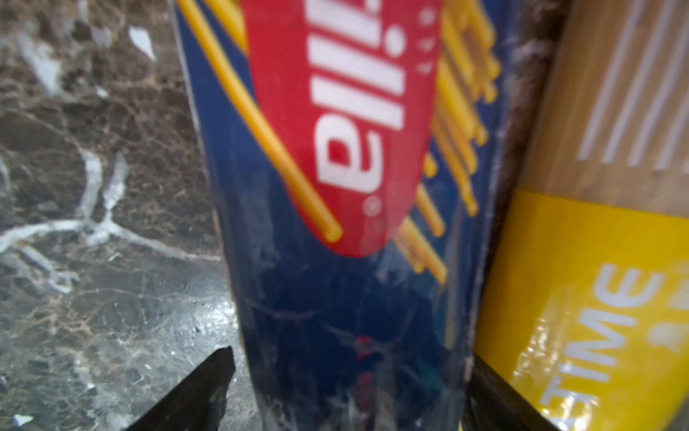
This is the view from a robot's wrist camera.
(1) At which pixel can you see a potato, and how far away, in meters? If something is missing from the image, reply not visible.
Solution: not visible
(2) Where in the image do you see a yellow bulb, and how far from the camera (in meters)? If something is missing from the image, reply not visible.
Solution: not visible
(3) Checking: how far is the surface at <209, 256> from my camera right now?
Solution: Approximately 0.092 meters.
